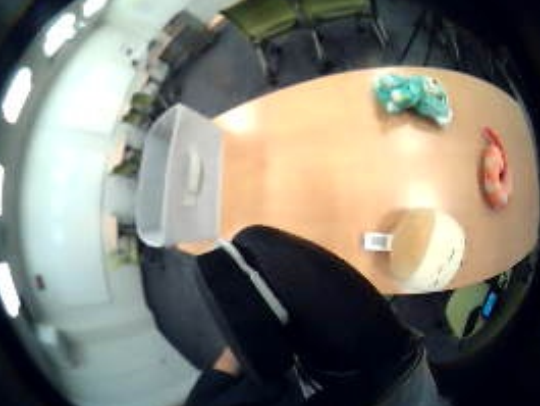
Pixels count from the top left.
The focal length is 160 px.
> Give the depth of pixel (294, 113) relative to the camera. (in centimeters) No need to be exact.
34
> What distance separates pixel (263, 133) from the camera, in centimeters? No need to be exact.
37
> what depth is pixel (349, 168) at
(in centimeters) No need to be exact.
29
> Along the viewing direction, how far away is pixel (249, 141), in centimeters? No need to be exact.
39
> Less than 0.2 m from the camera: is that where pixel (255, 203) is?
No
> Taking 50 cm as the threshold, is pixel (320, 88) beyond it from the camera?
No
